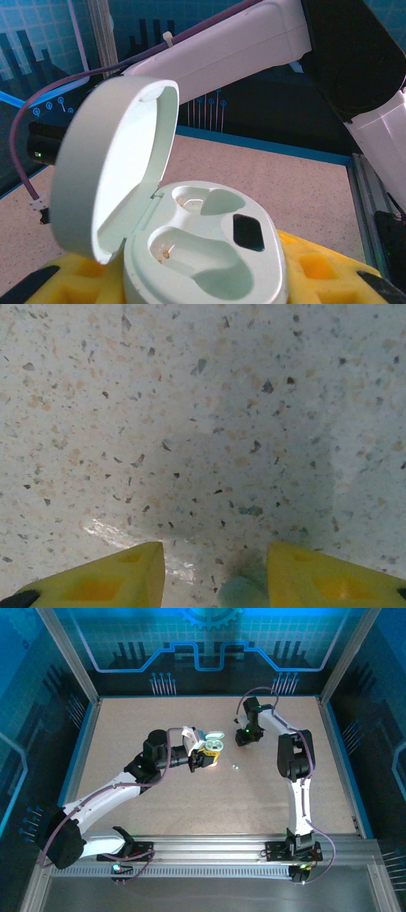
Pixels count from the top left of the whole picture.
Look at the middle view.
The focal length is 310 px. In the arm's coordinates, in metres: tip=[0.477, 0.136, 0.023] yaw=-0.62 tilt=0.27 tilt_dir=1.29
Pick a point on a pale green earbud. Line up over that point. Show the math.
Pale green earbud: pixel (242, 599)
Spot straight below the gripper: (217, 542)
Offset right in the image ≈ 0.008 m
Offset up in the image ≈ -0.013 m
Image right, in the arm's axes = (cos(yaw), sin(yaw)) = (cos(-0.62), sin(-0.62)) = (0.814, -0.581)
Image up, in the arm's axes = (-sin(yaw), cos(yaw)) = (0.581, 0.814)
Move = offset right × image right + offset up × image up = 0.008 × (0.814, -0.581) + (-0.013) × (0.581, 0.814) = (-0.001, -0.015) m
Target = tip + move = (0.477, 0.136) + (-0.001, -0.015) = (0.476, 0.121) m
Distance to move = √((-0.001)² + (-0.015)²) = 0.015 m
Lined up to begin with (within 0.02 m)? 0.015 < 0.02, so yes
